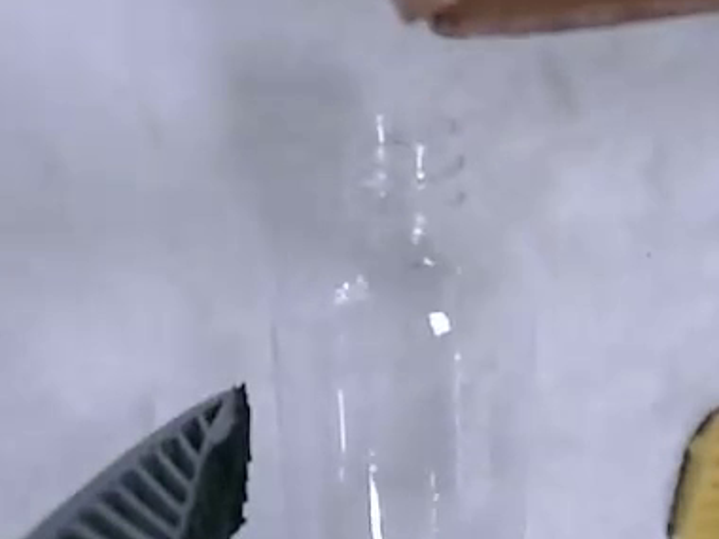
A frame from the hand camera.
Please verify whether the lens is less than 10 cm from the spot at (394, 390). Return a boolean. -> false
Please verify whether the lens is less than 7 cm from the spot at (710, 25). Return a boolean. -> false
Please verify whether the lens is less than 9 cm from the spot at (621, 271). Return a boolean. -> false
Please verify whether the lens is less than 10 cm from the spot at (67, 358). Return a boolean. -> false
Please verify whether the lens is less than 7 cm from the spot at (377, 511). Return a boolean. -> false
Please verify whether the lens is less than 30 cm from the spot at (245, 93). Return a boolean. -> true
